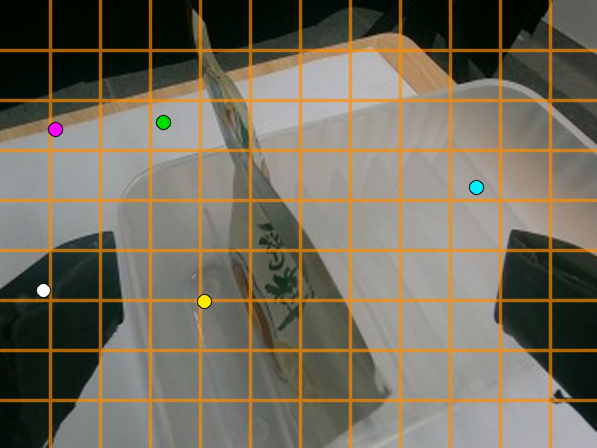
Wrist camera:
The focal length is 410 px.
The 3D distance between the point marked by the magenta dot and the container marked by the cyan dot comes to 32.0 centimeters.
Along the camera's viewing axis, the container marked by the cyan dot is 24.3 centimeters out.
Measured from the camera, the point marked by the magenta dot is 32.2 centimeters away.
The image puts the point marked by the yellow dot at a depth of 24.9 centimeters.
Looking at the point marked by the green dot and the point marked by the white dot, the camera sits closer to the point marked by the white dot.
